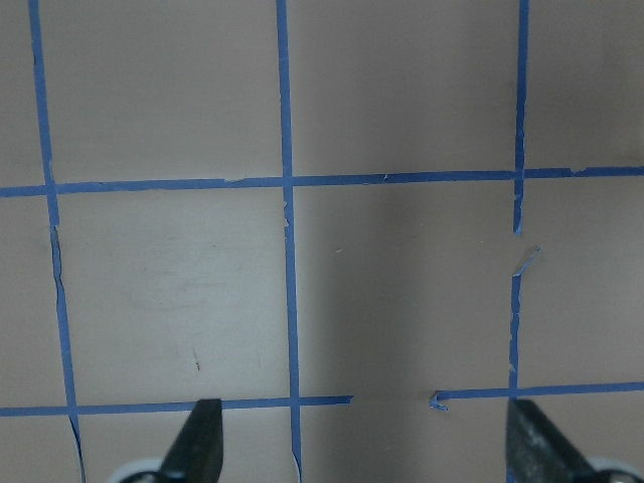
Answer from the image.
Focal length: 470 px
Question: Tell me the distance from the viewpoint to the point at 333,317. Use cm. A rough figure will do. Number only.
Answer: 50

Question: Tell me the distance from the viewpoint to the point at 355,88. Use cm. A rough figure will do. Number only.
Answer: 47

Question: Tell me the distance from the viewpoint to the point at 586,100. Use cm. A rough figure will do. Number only.
Answer: 48

Question: Tell me the distance from the viewpoint to the point at 354,305. Use cm. A rough figure will do. Number only.
Answer: 50

Question: Tell me the distance from the viewpoint to the point at 10,138. Use cm. A rough figure will do. Number only.
Answer: 46

Question: Tell me the distance from the viewpoint to the point at 65,173. Use cm. A rough figure will do. Number only.
Answer: 47

